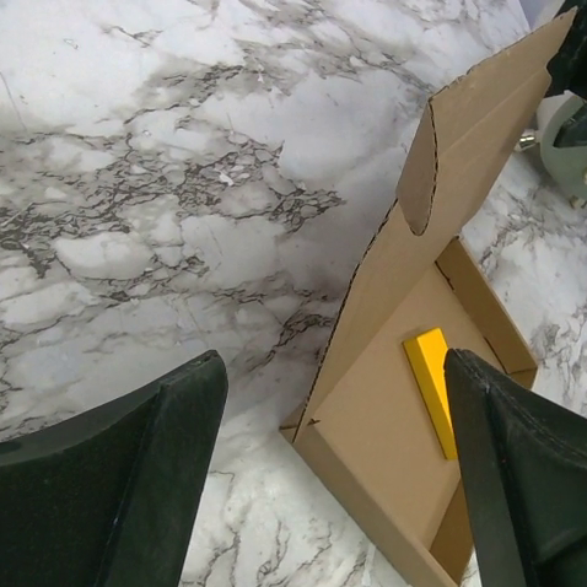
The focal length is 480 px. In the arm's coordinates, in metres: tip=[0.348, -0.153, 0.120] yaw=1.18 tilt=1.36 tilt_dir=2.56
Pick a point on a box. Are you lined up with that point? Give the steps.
Box: pixel (362, 432)
Spot straight below the gripper: (189, 411)
Offset right in the picture ≈ 0.109 m
Offset up in the picture ≈ 0.001 m
Picture right, in the arm's axes = (cos(yaw), sin(yaw)) = (cos(1.18), sin(1.18)) = (0.381, 0.925)
Picture up, in the arm's axes = (-sin(yaw), cos(yaw)) = (-0.925, 0.381)
Move = offset right × picture right + offset up × picture up = 0.109 × (0.381, 0.925) + 0.001 × (-0.925, 0.381) = (0.041, 0.101) m
Target = tip + move = (0.348, -0.153) + (0.041, 0.101) = (0.389, -0.052) m
Distance to move = √(0.041² + 0.101²) = 0.109 m
Lined up (within 0.02 m)? 0.109 ≥ 0.02, so no
